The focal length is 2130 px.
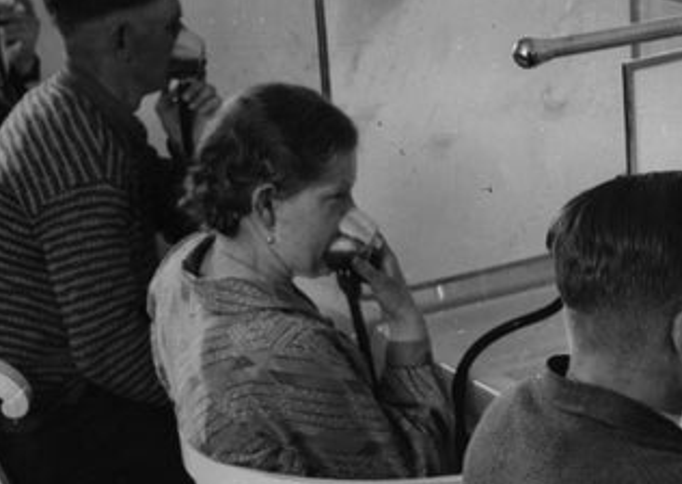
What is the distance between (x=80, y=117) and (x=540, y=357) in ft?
2.49

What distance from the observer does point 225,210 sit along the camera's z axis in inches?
100

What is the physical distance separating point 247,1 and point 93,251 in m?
0.91

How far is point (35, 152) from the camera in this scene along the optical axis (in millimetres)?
3053

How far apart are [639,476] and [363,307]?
4.02 ft

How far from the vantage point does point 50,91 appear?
3109 millimetres

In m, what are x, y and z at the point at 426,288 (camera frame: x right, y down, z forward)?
(0.13, 0.07, 3.18)

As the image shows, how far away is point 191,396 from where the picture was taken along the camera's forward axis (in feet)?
8.15

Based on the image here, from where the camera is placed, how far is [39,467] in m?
3.06

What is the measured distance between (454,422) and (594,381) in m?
0.81

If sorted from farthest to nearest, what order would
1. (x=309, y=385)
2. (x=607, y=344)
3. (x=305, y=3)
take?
(x=305, y=3), (x=309, y=385), (x=607, y=344)

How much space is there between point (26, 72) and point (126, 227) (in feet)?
4.42

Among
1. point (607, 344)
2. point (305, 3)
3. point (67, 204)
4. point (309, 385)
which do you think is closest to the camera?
point (607, 344)

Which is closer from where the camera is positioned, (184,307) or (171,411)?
(184,307)

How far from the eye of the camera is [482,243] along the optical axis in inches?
123

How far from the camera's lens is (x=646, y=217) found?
1.82 meters

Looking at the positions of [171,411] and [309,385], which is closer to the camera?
[309,385]

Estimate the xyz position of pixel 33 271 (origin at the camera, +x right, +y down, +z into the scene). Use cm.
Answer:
(-44, 4, 308)

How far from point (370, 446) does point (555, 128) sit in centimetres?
77

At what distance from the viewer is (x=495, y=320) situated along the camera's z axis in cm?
298

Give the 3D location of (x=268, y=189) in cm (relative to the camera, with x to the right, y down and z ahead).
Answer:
(-8, -6, 253)

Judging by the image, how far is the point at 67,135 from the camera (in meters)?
3.05

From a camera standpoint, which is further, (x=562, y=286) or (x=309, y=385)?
(x=309, y=385)
